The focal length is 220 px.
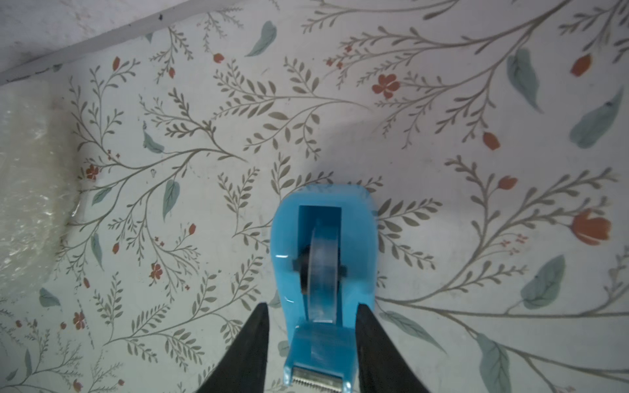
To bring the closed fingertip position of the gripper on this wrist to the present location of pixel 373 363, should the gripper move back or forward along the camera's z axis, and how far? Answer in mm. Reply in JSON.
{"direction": "back", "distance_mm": 26}

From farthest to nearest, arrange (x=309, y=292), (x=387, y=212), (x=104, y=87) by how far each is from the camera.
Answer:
(x=104, y=87)
(x=387, y=212)
(x=309, y=292)

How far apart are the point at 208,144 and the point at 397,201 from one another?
142mm

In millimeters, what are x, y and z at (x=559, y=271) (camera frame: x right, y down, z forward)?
(132, 39, 117)

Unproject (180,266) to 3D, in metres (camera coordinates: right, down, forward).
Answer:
(-0.108, 0.056, 0.179)

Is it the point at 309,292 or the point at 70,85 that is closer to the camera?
the point at 309,292

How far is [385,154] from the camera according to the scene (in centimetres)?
13.8

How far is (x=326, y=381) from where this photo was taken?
10.9cm

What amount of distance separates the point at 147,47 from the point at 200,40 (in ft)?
0.172

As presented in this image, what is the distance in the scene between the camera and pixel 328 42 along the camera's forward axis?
0.145m

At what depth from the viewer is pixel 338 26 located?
0.470ft

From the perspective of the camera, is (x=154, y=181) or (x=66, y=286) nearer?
(x=154, y=181)

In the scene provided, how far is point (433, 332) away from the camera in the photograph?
5.23 inches

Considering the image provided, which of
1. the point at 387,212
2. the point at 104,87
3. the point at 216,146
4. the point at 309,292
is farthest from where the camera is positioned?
the point at 104,87

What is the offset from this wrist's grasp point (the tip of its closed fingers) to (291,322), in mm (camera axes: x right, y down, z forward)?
(-13, 21, 34)

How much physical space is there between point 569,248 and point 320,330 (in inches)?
5.46

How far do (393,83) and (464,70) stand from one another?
38 mm

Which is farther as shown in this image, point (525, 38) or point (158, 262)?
point (158, 262)

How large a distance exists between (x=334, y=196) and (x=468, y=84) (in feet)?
0.330

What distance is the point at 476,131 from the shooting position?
125mm

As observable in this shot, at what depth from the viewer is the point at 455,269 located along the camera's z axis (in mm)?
129

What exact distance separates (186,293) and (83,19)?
0.260 metres

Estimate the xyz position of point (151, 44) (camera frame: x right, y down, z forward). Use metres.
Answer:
(-0.132, -0.114, 0.181)

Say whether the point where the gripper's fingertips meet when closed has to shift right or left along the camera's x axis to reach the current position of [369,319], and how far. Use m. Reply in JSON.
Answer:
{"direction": "right", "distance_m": 0.021}

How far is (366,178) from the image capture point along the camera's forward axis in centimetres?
14.1

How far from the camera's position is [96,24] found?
0.212 meters

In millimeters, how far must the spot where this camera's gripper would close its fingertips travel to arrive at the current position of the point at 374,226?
47
